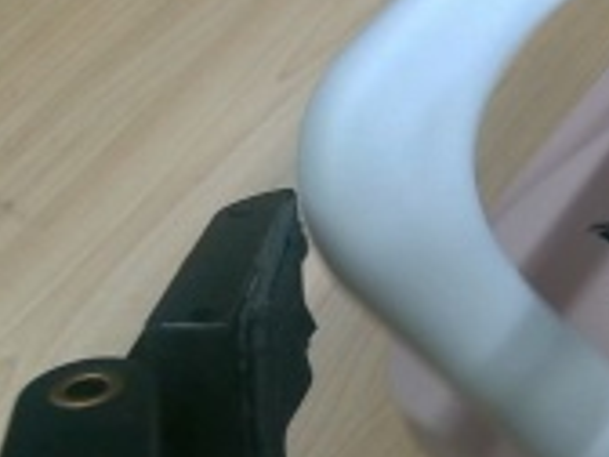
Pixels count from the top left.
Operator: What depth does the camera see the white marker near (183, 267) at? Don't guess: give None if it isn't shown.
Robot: None
Operator: Locate the handle with one point. Don't guess: give None if it isn't shown.
Robot: (429, 219)
Operator: Now find how far pixel (277, 233) is from pixel (103, 194).
Robot: Roughly 28.6 cm
